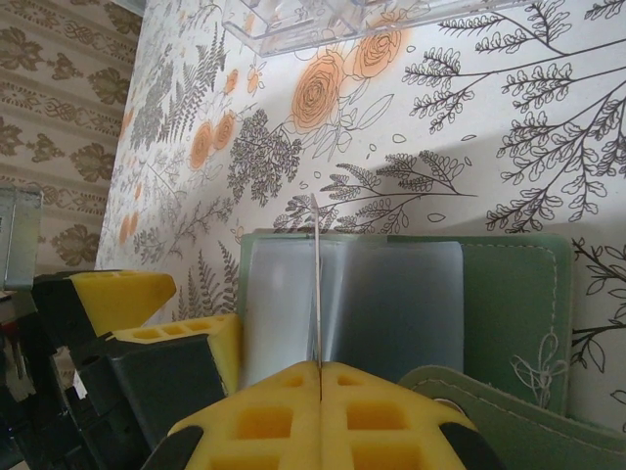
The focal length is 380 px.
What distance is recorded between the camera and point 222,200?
257mm

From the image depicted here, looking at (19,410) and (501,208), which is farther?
(19,410)

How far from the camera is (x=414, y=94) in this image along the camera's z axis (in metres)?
0.14

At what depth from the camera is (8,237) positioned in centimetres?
14.4

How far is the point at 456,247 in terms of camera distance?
0.364 ft

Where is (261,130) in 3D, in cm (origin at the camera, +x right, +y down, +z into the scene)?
(-3.3, -6.3, 23.2)

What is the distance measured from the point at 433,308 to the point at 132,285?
0.689ft

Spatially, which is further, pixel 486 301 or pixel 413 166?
pixel 413 166

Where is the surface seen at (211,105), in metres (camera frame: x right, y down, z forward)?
(-0.084, -0.104, 0.306)

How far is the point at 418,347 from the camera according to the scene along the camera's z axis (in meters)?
0.11

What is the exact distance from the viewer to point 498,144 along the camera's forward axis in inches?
4.47

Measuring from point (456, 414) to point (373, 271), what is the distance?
64 mm

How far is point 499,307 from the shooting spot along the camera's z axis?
101 millimetres

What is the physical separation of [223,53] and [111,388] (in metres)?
0.26

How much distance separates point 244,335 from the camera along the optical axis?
7.29 inches

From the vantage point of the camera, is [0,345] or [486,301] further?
[0,345]

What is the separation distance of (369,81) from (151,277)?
0.19 metres
